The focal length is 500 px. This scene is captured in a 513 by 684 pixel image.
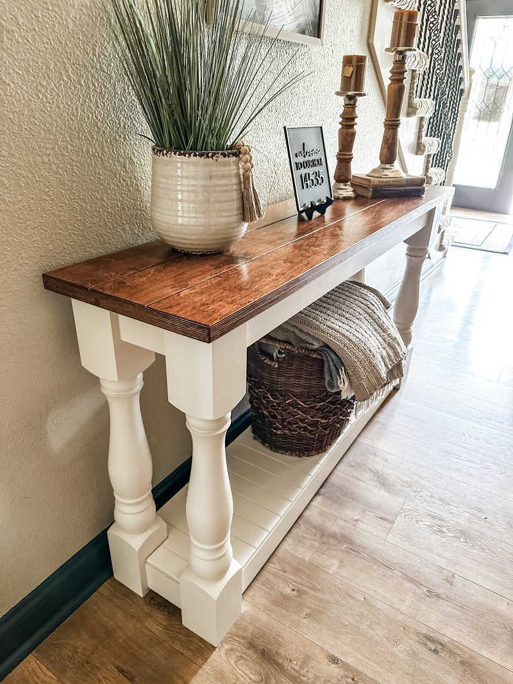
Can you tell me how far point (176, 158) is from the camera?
0.92 meters

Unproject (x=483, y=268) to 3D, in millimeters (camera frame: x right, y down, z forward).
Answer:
(1659, -533, 3646)

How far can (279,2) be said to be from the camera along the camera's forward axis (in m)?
1.36

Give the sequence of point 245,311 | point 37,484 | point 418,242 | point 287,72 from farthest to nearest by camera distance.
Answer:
1. point 418,242
2. point 287,72
3. point 37,484
4. point 245,311

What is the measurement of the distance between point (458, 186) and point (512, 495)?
455 centimetres

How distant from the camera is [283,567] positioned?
1318 mm

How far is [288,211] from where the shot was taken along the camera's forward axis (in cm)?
147

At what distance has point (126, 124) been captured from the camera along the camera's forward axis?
1.03 m

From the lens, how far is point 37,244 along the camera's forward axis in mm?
929

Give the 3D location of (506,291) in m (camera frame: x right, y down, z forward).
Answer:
(1.63, -0.33, 3.26)

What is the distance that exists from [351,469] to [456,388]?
781 millimetres

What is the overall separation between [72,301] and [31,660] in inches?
31.3

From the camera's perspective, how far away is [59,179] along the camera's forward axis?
3.07 ft

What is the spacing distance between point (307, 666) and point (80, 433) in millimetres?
717

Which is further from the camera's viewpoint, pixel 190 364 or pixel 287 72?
pixel 287 72

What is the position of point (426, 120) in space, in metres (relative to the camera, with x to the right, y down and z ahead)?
(0.93, -1.22, 2.74)

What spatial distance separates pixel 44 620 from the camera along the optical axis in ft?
3.75

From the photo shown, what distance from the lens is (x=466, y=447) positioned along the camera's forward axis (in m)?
1.81

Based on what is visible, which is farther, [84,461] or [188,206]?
[84,461]

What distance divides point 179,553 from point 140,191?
859 mm

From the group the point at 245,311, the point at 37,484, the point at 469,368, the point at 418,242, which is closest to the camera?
the point at 245,311

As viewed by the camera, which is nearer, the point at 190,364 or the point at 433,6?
the point at 190,364

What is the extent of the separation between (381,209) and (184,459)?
3.13 ft
